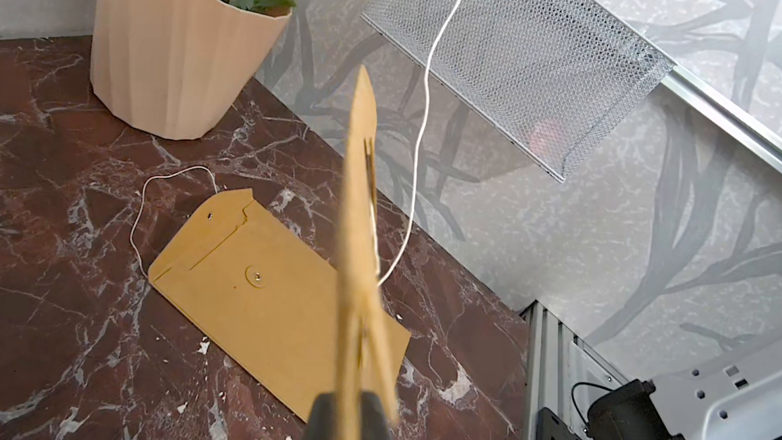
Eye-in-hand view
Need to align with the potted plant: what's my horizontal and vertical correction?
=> For the TCP to aim directly at the potted plant, the required in-plane correction is 14.8 cm to the left and 1.1 cm up.
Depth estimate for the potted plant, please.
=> The camera is separated from the potted plant by 42.8 cm.
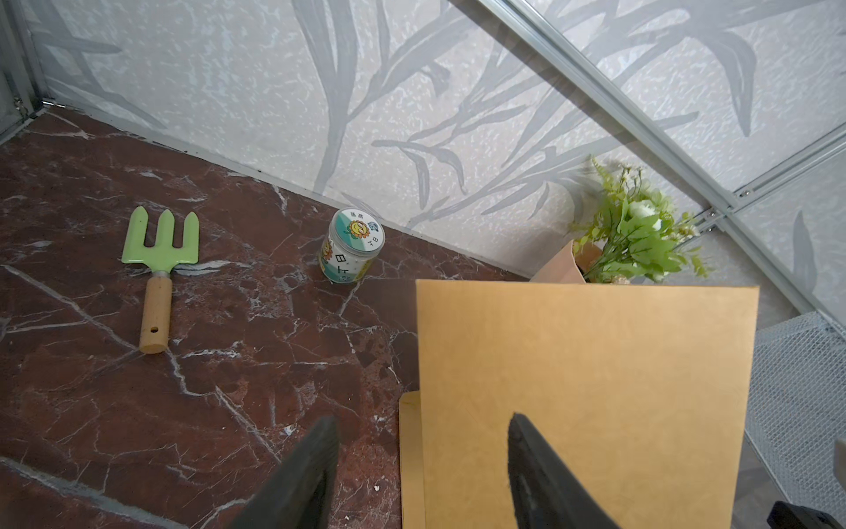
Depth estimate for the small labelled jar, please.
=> The camera is separated from the small labelled jar by 42.7 cm.
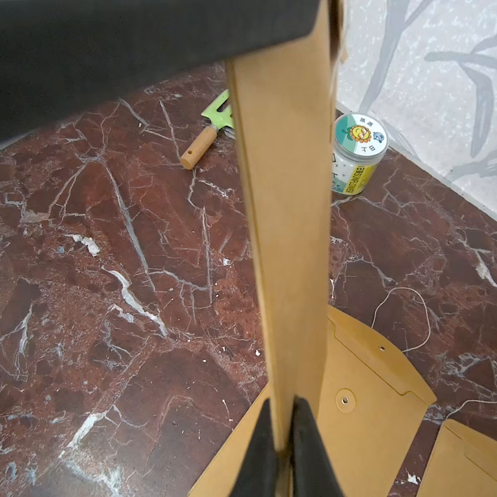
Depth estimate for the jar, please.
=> The camera is separated from the jar by 39.7 cm.
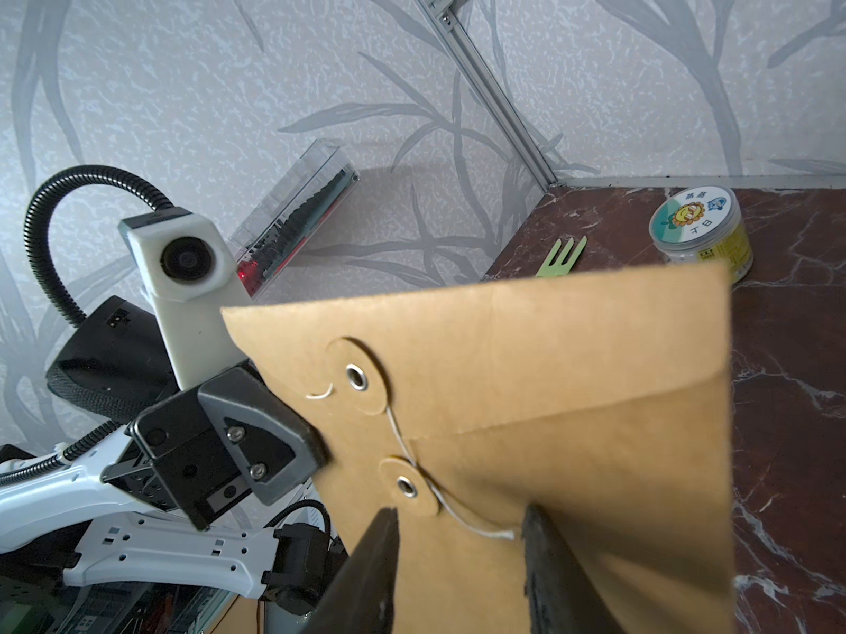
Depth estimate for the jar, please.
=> The camera is separated from the jar by 38.3 cm.
